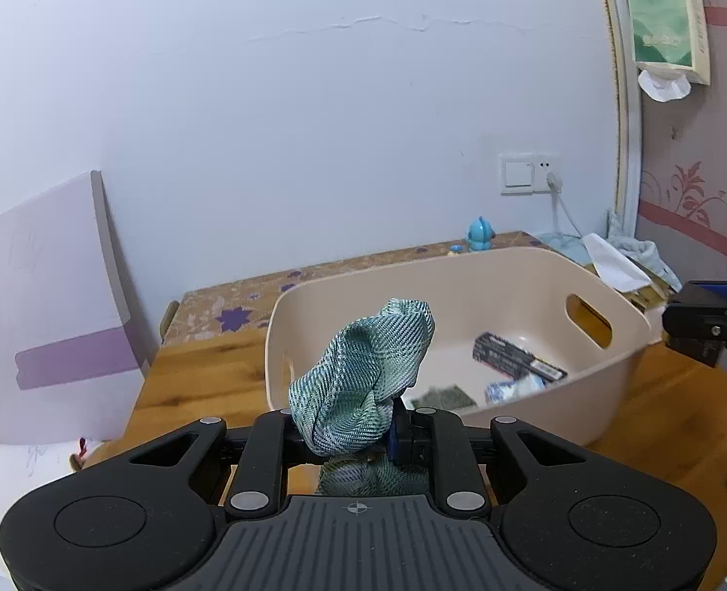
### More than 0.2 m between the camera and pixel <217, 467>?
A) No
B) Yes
A

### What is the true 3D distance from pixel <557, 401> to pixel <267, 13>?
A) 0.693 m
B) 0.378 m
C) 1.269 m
A

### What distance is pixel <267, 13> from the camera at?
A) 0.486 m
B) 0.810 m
A

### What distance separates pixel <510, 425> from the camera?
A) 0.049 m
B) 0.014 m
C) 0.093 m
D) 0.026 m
C

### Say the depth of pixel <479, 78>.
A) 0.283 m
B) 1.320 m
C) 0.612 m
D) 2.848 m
C

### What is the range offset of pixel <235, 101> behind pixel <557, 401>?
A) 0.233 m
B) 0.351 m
B

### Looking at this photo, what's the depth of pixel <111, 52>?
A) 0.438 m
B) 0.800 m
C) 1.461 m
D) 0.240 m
A

